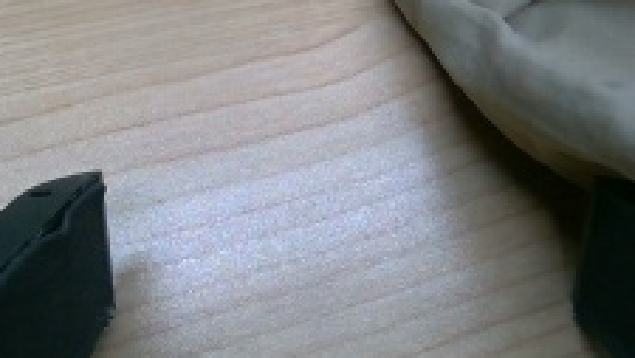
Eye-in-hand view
Of pixel (306, 9) and pixel (55, 280), the one nearer the lens is pixel (55, 280).
Of pixel (563, 291) and pixel (26, 195), the one nearer the lens is pixel (26, 195).
Of pixel (438, 210) and pixel (83, 350), the one nearer the lens is pixel (83, 350).
Pixel (345, 190) has a depth from the camera of 11 cm.
The direct distance between pixel (26, 195) and pixel (345, 190) works out to 6 cm.
The distance of pixel (55, 280) from pixel (563, 291) is about 8 cm.
